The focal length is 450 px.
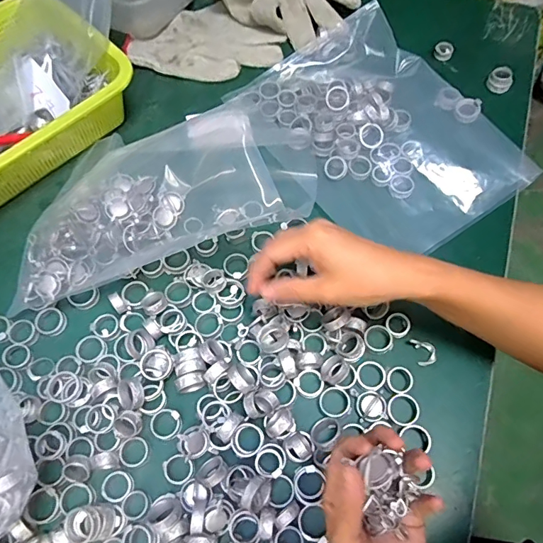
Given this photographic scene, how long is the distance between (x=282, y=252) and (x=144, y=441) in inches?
7.90

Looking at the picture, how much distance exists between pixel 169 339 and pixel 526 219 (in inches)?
50.84

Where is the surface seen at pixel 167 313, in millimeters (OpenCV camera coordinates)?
(-97, 41, 424)

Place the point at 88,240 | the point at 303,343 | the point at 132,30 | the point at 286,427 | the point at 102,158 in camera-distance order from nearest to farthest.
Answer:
1. the point at 286,427
2. the point at 303,343
3. the point at 88,240
4. the point at 102,158
5. the point at 132,30

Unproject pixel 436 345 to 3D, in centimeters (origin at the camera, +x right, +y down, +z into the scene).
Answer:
(15.5, 7.0, 41.1)

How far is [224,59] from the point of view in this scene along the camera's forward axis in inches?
23.02

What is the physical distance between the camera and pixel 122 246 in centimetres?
44.8

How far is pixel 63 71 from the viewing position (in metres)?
0.51

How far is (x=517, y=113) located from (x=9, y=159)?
1.844 feet

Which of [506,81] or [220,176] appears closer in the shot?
[220,176]

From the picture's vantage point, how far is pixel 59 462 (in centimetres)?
37.0

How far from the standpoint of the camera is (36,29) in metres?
0.53

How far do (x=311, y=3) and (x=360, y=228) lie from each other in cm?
33.6

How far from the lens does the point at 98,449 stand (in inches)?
14.67

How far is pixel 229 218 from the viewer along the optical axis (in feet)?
1.55

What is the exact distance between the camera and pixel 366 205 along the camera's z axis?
18.54 inches

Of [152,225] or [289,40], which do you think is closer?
[152,225]

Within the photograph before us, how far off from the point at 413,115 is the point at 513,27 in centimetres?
23.1

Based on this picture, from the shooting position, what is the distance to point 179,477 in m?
0.36

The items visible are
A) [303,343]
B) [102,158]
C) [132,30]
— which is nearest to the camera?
[303,343]

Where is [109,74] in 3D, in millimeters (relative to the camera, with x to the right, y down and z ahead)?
(-174, -211, 507)

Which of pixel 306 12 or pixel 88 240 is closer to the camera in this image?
pixel 88 240

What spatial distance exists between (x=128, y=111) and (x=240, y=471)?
16.71 inches
